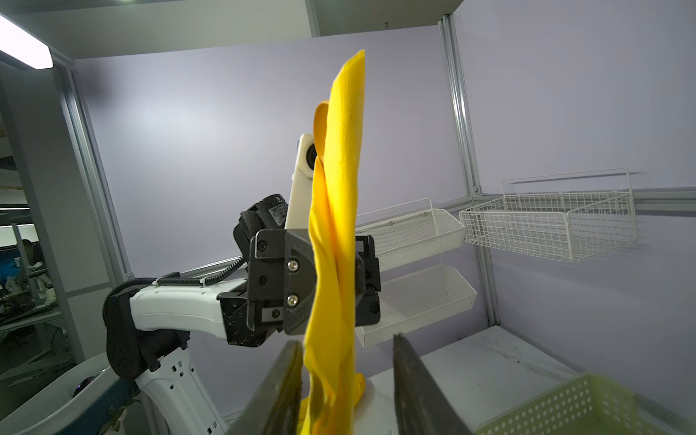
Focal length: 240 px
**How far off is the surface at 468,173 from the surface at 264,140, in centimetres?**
64.0

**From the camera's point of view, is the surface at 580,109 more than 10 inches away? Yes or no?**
Yes.

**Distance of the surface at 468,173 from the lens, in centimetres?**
79.4

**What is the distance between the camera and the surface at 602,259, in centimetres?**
51.2

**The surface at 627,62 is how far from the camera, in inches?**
16.3

